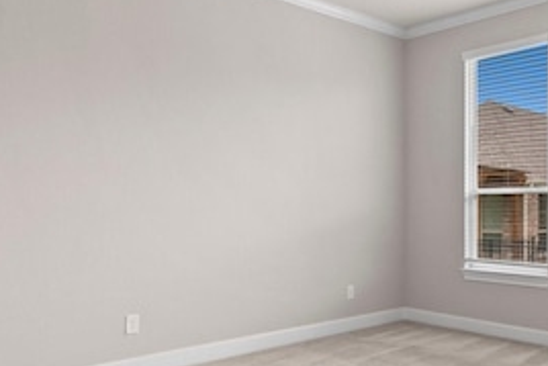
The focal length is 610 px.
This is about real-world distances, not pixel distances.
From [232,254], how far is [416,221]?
2064mm

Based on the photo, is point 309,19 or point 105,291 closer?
point 105,291

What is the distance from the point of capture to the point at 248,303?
16.7 feet

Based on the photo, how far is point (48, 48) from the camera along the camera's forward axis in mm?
4284

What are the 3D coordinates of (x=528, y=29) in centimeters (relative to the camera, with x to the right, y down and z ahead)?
(223, -136, 505)

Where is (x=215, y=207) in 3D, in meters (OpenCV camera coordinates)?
(-0.41, 0.20, 4.96)

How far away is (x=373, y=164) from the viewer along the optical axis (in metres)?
5.99

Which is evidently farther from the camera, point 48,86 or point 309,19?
point 309,19

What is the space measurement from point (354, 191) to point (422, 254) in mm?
981

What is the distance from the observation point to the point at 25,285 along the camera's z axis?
13.6 feet

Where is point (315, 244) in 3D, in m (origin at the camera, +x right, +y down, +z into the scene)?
(0.41, 0.56, 5.53)

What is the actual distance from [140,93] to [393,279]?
3.04 meters

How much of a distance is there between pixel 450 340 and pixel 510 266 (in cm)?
86

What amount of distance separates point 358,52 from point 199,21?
169 cm

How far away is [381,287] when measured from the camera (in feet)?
19.7

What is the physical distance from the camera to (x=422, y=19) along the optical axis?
19.4 ft

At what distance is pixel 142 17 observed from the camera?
15.3 feet

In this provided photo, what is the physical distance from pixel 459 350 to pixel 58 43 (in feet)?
11.9

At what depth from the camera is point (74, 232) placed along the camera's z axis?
434cm

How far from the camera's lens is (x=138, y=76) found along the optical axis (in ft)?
15.2

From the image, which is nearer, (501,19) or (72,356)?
(72,356)
